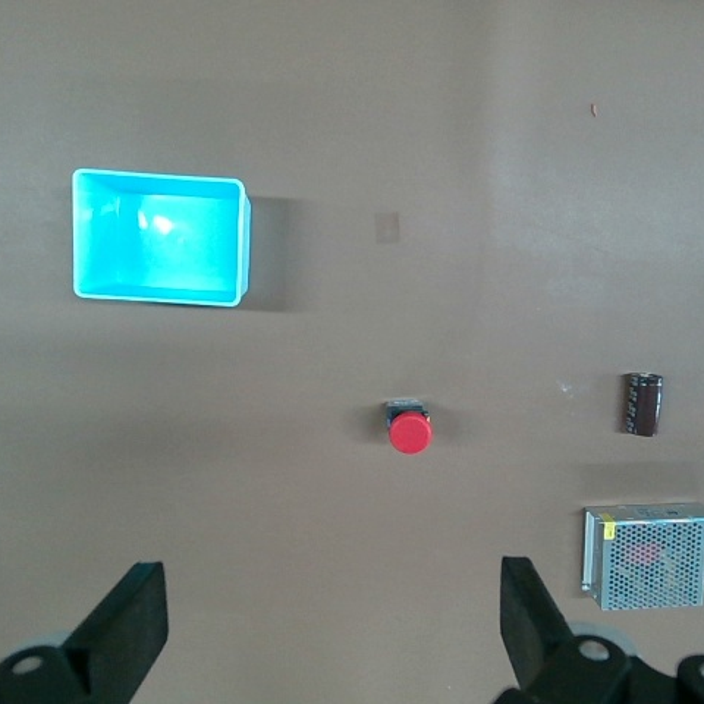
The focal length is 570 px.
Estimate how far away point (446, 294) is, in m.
0.574
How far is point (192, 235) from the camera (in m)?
0.558
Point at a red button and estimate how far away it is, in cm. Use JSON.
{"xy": [412, 431], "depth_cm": 52.3}
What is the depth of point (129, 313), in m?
0.565
